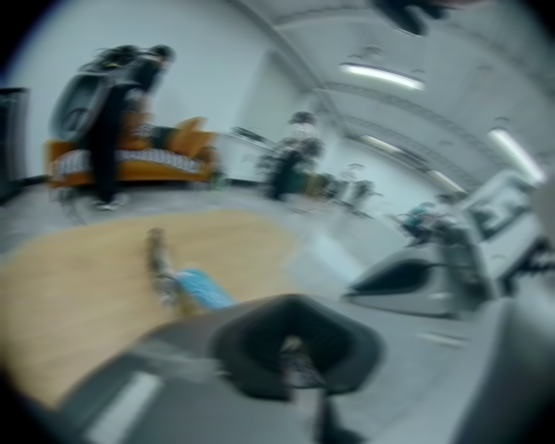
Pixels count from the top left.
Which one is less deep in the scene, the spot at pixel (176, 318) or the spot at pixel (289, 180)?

the spot at pixel (176, 318)

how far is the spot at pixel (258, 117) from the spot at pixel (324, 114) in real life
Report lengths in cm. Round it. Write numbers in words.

two hundred thirty-one centimetres

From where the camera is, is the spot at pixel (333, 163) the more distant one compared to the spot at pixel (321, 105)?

yes

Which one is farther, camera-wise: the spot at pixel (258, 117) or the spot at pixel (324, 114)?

the spot at pixel (324, 114)

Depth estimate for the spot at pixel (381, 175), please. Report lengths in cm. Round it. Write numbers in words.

four hundred ten centimetres

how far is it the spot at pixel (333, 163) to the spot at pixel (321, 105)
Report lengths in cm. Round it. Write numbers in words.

two hundred thirty-two centimetres

